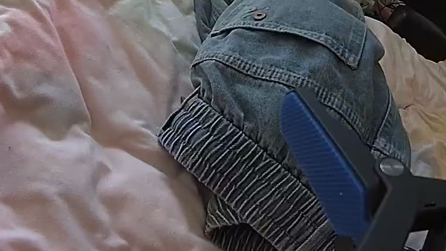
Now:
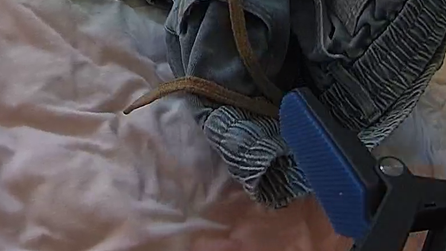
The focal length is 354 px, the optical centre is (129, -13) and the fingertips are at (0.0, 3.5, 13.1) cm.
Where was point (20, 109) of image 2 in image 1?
[123, 136]
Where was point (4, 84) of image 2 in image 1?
[113, 111]
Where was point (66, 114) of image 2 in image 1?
[158, 149]
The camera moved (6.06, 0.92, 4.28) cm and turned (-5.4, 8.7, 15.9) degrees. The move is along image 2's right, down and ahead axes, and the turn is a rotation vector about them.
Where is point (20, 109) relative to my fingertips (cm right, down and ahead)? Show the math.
Match in image 1: (123, 136)
Lens distortion: too large to triangulate
Depth by eye ≈ 23.2 cm
Right of the camera ≈ -7.7 cm
Down from the camera ≈ 8.6 cm
Offset = (right, down, depth) − fingertips = (-7.7, 8.6, 23.2) − (0.0, 3.5, 13.1) = (-7.7, 5.1, 10.1) cm
Is that point where the fingertips would close? no
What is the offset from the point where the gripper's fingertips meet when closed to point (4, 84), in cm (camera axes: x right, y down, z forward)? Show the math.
Match in image 1: (113, 111)
Lens distortion: too large to triangulate
Depth by eye ≈ 24.4 cm
Right of the camera ≈ -9.3 cm
Down from the camera ≈ 7.2 cm
Offset = (right, down, depth) − fingertips = (-9.3, 7.2, 24.4) − (0.0, 3.5, 13.1) = (-9.3, 3.7, 11.3) cm
Is that point where the fingertips would close? no
